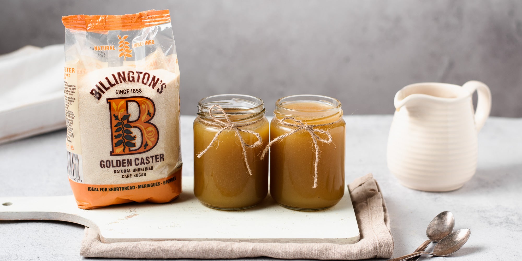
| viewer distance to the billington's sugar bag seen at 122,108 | 686 mm |
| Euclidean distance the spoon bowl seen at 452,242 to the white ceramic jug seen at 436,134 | 139 mm |
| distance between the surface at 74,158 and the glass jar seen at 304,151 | 227 mm |
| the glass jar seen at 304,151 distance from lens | 685 mm |
